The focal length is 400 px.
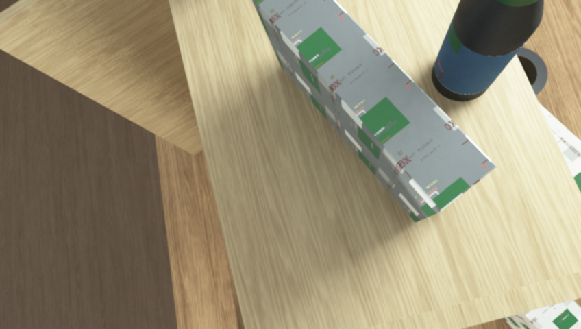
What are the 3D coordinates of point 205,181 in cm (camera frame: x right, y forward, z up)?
(-19.4, 90.0, -4.0)

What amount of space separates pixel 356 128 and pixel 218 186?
13.6cm

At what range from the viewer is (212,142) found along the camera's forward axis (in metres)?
0.334

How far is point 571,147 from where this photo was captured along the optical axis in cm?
78.5

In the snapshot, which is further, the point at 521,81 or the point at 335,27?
the point at 521,81

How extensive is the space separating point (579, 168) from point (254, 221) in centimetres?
75.3

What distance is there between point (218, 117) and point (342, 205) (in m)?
0.128

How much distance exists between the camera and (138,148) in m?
2.001

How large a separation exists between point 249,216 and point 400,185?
0.415 ft

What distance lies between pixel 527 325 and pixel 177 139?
2.274ft

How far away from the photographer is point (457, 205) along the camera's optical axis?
0.954 ft

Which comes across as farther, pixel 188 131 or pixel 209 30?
pixel 188 131

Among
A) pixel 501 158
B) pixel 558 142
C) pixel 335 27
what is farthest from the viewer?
pixel 558 142

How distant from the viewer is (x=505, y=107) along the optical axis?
299 millimetres

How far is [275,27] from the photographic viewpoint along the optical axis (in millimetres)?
241

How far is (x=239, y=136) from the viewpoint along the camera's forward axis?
0.331m

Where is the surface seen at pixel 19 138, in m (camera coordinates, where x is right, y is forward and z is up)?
(-1.459, 2.134, 0.142)

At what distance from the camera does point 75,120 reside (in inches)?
82.55

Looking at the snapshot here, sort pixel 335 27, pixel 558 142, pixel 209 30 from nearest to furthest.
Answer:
1. pixel 335 27
2. pixel 209 30
3. pixel 558 142

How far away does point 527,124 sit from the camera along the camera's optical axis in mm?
294

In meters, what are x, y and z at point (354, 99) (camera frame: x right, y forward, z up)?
(0.036, 0.222, 0.037)

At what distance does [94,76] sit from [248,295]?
1.272 ft
